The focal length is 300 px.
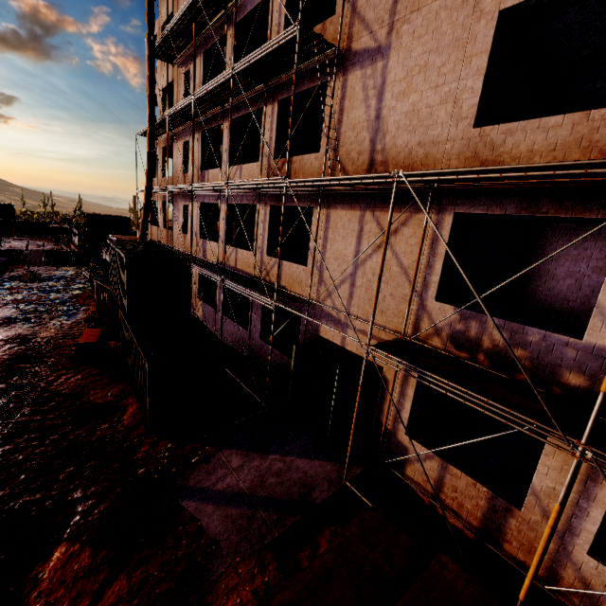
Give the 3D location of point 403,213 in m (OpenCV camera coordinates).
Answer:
(2.74, -2.43, 8.24)

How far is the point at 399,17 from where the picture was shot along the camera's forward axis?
792cm

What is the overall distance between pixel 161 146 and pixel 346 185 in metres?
21.4

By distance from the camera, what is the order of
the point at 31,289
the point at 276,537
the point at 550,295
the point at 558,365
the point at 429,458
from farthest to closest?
1. the point at 31,289
2. the point at 550,295
3. the point at 429,458
4. the point at 276,537
5. the point at 558,365

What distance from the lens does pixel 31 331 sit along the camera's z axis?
15984 millimetres

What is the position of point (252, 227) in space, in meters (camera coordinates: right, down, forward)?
(-3.70, -5.50, 22.16)

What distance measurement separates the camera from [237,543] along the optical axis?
6.75 metres

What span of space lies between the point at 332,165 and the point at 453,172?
5097 mm

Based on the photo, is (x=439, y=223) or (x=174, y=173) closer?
(x=439, y=223)

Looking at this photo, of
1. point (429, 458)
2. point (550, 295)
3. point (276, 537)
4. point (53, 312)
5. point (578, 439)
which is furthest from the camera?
point (53, 312)

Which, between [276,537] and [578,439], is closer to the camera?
[578,439]

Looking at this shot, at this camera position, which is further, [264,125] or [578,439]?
[264,125]

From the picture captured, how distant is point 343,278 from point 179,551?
8.16m

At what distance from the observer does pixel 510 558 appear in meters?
6.86

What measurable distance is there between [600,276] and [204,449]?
1506 cm

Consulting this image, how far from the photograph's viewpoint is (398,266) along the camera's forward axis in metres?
8.51

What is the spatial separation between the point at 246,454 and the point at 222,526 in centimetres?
218

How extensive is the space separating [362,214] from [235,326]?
32.4 feet

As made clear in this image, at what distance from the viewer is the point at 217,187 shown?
1425 centimetres

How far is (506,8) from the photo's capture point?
6.18 metres

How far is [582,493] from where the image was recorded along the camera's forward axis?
581 centimetres

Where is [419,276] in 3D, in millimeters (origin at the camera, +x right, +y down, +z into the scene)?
(3097, -715, 8023)

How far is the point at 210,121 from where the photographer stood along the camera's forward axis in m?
16.9
